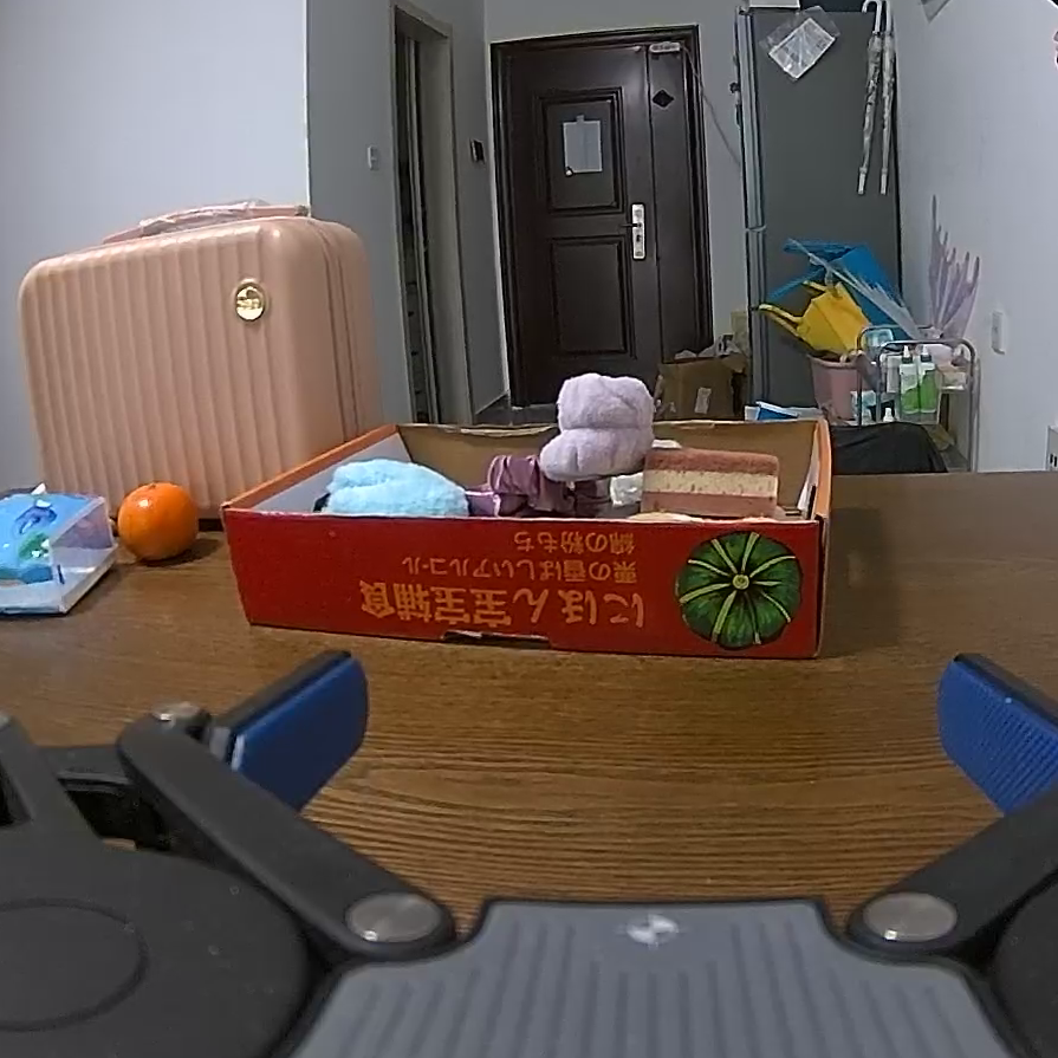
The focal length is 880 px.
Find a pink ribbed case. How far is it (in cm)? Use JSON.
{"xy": [203, 349], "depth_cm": 59.9}
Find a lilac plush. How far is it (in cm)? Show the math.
Pixel: (604, 417)
Edges: (592, 479), (602, 374)
Span in pixels = √((602 − 592)² + (479 − 374)²) = 105 px
Real span ≈ 5.3 cm
Depth = focal length × real span / span in pixels = 880 × 5.3 / 105 = 44.4 cm
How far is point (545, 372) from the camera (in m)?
5.026
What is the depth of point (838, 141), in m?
2.945
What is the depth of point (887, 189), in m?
2.974
